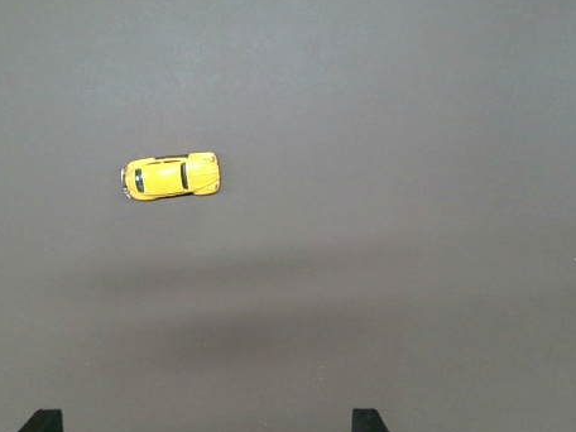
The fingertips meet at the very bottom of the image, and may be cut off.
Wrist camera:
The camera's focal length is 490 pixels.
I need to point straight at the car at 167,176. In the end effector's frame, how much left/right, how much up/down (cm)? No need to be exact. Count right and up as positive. [-7, 9]
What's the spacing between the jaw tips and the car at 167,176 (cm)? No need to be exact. 40
